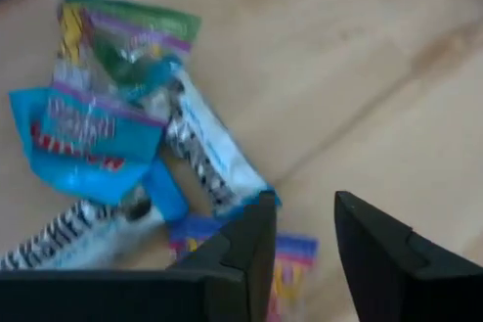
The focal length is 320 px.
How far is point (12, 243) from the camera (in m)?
0.141
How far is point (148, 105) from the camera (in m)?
0.140
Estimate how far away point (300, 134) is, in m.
0.171
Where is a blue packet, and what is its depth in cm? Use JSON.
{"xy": [95, 176], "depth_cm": 13.8}
